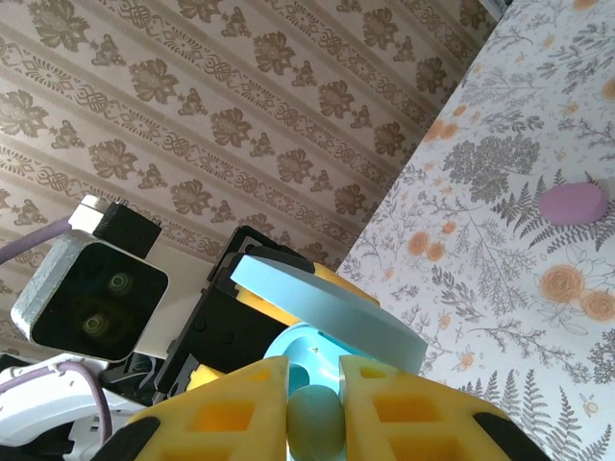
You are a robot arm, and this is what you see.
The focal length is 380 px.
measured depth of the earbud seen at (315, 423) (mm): 79
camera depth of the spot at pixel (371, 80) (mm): 686
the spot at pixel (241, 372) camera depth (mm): 81
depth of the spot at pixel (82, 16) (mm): 524
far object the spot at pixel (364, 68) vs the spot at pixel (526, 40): spot at pixel (364, 68)
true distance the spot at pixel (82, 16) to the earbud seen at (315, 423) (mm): 649
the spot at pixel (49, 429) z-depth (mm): 394
